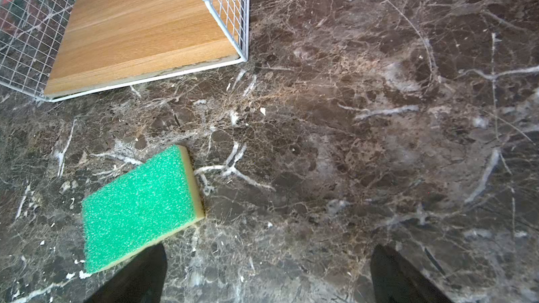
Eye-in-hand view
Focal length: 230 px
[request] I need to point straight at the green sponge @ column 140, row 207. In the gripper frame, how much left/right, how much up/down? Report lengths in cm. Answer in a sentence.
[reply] Move 11.4 cm left and 6.6 cm down.
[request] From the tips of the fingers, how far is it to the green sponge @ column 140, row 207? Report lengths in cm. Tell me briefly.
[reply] Roughly 16.3 cm.
